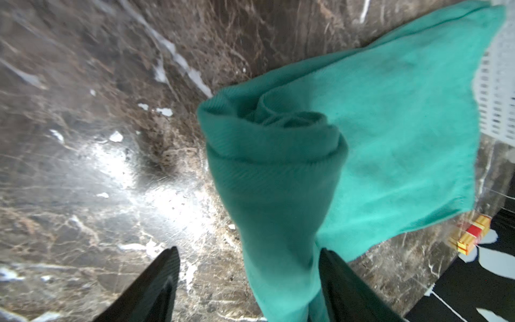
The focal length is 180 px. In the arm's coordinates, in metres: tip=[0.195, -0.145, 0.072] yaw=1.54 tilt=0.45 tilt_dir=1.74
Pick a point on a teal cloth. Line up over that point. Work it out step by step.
Teal cloth: pixel (376, 108)
Spot straight below the gripper: (222, 196)
Gap right in the image ≈ 0.133 m
Gap up in the image ≈ 0.061 m
Image right, in the arm's axes = (cos(yaw), sin(yaw)) = (cos(1.54), sin(1.54)) = (0.031, 1.000)
Image up, in the arm's axes = (-sin(yaw), cos(yaw)) = (-1.000, 0.031)
Move = gap right × image right + gap up × image up = 0.133 × (0.031, 1.000) + 0.061 × (-1.000, 0.031) = (-0.057, 0.135) m
New position = tip + move = (0.195, -0.145) + (-0.057, 0.135) = (0.138, -0.010) m
Distance to move = √((-0.057)² + 0.135²) = 0.147 m
Lined up to begin with (within 0.02 m)? 0.147 ≥ 0.02, so no
